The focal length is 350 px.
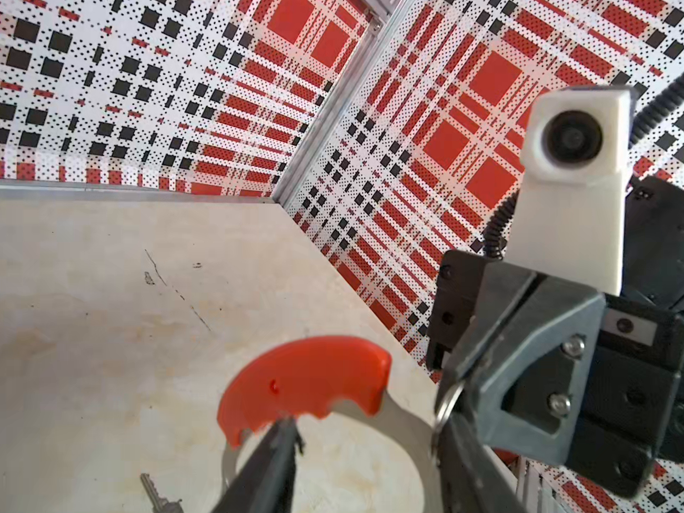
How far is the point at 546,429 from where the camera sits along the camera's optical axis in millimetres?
131

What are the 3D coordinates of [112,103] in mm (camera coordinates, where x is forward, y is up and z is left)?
(521, 206, 325)

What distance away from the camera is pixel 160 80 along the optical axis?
1.757 ft

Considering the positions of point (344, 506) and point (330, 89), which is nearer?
point (344, 506)

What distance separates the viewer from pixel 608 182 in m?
0.131

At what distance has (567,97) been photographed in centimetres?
12.7

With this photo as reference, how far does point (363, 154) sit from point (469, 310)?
656 mm

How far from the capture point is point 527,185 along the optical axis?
15.4 centimetres

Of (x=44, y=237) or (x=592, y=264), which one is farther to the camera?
(x=44, y=237)

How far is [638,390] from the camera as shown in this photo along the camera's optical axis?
0.438ft

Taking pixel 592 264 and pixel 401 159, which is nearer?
pixel 592 264

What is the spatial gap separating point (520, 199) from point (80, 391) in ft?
1.307

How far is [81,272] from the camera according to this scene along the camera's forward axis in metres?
0.436

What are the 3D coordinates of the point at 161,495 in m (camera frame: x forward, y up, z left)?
(0.330, -0.190, 0.153)

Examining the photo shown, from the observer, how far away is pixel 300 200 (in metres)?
0.888

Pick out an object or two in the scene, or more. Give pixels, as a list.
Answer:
- keyring (302, 376)

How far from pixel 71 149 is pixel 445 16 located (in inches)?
26.43

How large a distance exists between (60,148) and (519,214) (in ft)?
2.015
